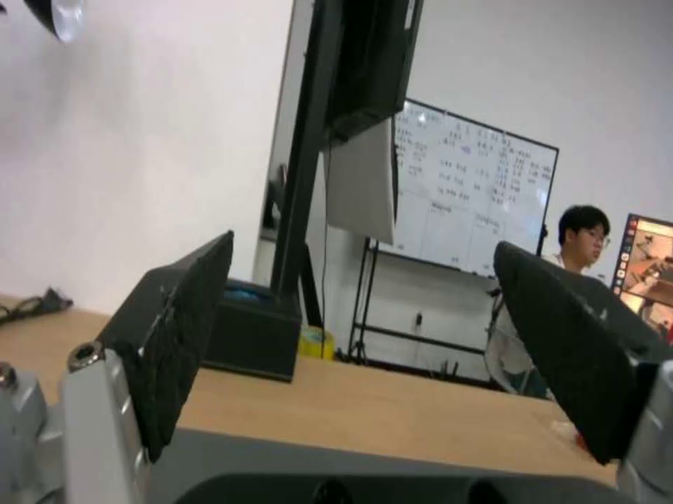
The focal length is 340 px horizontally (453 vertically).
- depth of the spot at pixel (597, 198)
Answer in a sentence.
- The photo places the spot at pixel (597, 198) at a depth of 3.22m.
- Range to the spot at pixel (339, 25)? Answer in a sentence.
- Along the camera's viewing axis, the spot at pixel (339, 25) is 0.79m out.
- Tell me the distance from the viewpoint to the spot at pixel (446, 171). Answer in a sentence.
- The range from the camera to the spot at pixel (446, 171) is 2.88m.
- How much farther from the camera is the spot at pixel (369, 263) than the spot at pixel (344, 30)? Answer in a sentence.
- Behind the spot at pixel (344, 30), at a greater camera distance, sits the spot at pixel (369, 263), by 2.12m.
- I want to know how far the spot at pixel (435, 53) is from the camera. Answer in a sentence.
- Along the camera's viewing axis, the spot at pixel (435, 53) is 2.80m out.
